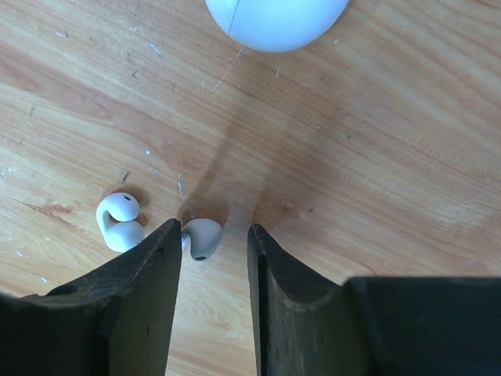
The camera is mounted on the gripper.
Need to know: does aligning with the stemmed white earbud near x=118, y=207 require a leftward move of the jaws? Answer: yes
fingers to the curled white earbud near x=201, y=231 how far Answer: around 0.6 cm
